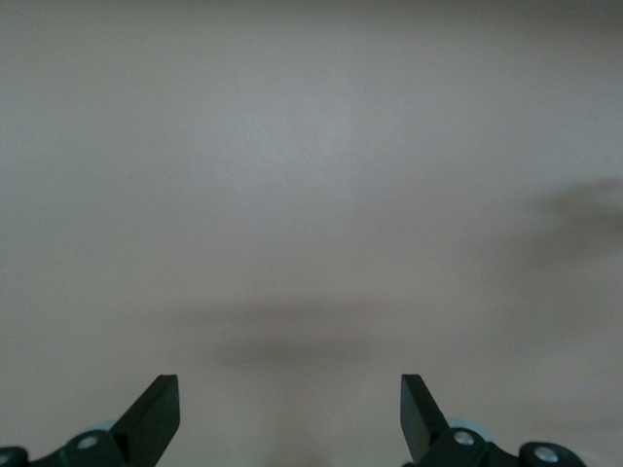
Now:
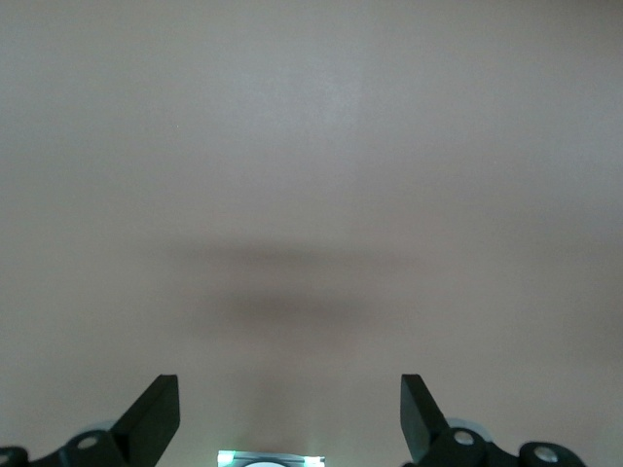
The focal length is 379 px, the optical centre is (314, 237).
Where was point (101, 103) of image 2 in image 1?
[125, 159]
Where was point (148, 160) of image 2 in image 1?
[169, 203]
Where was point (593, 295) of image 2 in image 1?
[591, 279]
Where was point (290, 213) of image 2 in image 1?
[300, 236]
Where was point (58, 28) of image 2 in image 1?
[87, 101]
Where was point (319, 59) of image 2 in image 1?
[310, 99]
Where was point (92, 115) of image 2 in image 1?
[118, 170]
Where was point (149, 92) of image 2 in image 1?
[166, 145]
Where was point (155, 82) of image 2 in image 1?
[170, 135]
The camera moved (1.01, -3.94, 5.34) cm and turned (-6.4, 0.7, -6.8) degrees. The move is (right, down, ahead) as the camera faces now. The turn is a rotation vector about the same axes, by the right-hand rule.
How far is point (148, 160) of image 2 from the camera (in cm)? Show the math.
In image 1: (169, 203)
Lens distortion: small
With the camera's turn undone = (169, 203) rotated by (6.4, -0.7, 6.8) degrees = (169, 142)
Shift in x = 169 - 148 = 21 px
Pixels from centre = 169 - 314 = -145 px
Depth = (focal length * move right - pixels from centre * move ahead) / shift = (379 * 1.01 - (-145) * 5.34) / 21 = (382.79 - (-774.3)) / 21 = 1157.09 / 21 = 55.1 cm
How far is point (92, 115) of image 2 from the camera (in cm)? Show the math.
In image 1: (118, 170)
Lens distortion: small
With the camera's turn undone = (118, 170) rotated by (6.4, -0.7, 6.8) degrees = (118, 101)
Shift in x = 118 - 92 = 26 px
Pixels from centre = 118 - 314 = -196 px
Depth = (focal length * move right - pixels from centre * move ahead) / shift = (379 * 1.01 - (-196) * 5.34) / 26 = (382.79 - (-1046.64)) / 26 = 1429.43 / 26 = 55.0 cm
